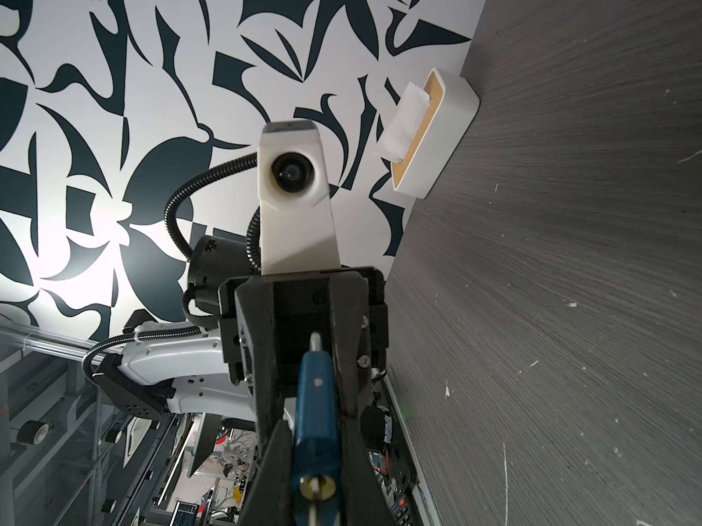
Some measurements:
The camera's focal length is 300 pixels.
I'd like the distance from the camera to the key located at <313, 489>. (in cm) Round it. 7 cm
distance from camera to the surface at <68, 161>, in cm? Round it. 56 cm
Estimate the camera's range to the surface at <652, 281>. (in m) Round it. 0.22 m
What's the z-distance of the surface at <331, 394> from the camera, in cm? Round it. 9 cm
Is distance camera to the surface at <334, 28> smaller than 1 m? Yep
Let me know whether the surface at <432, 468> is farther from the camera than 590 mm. Nope
